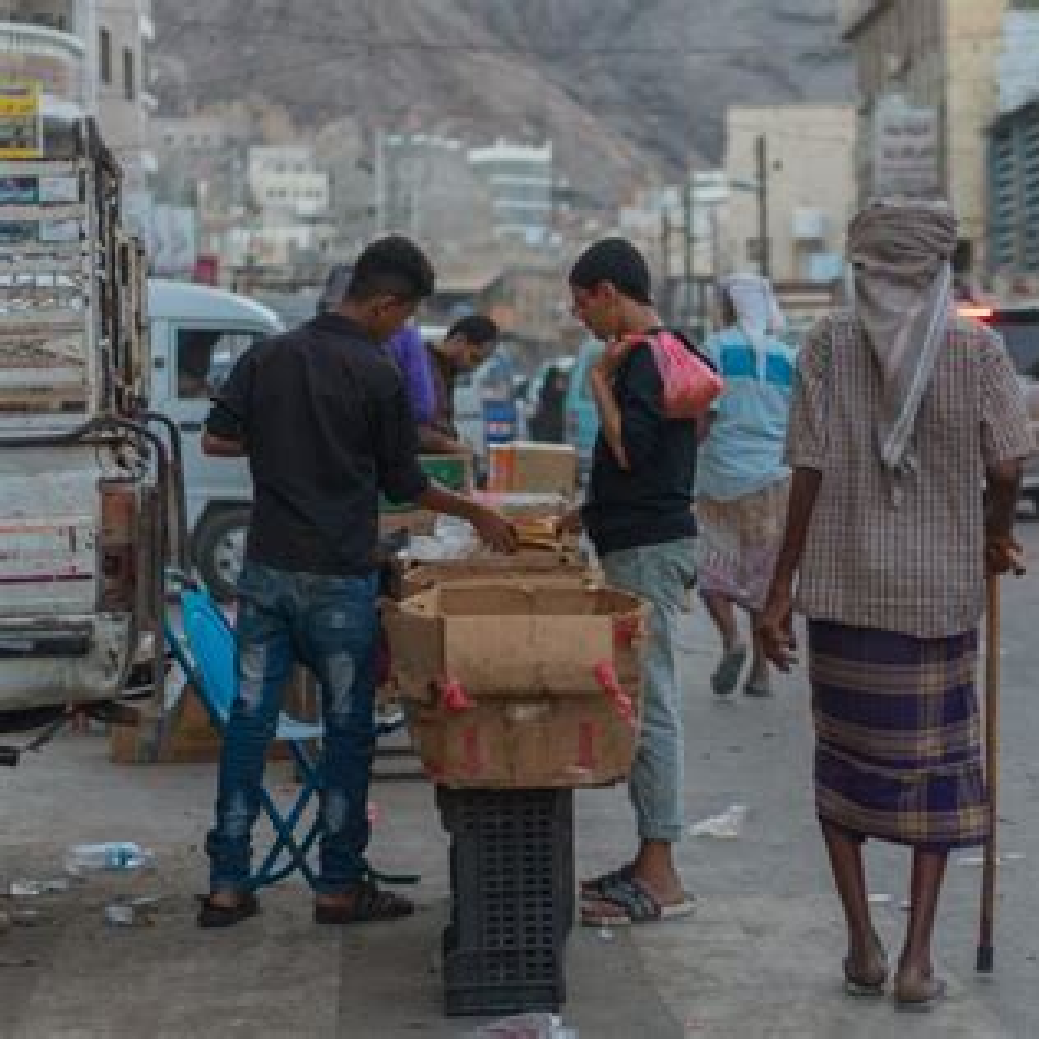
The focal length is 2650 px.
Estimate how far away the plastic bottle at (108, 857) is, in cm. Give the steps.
Edges: (66, 860), (151, 855)
True span: about 26.2 cm
Span in pixels = sqrt((151 - 66)^2 + (860 - 855)^2) = 85 px
Depth = focal length * true span / span in pixels = 2650 * 26.2 / 85 = 816.8 cm
